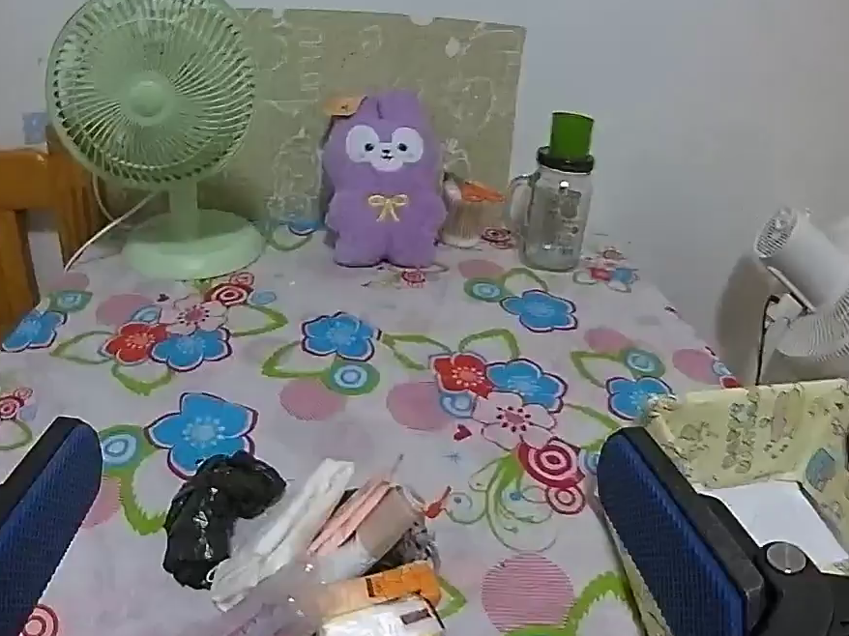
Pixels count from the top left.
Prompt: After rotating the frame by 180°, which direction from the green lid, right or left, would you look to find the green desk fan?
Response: Right

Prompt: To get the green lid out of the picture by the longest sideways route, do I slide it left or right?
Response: Left

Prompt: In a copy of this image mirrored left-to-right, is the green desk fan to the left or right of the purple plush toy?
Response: Right

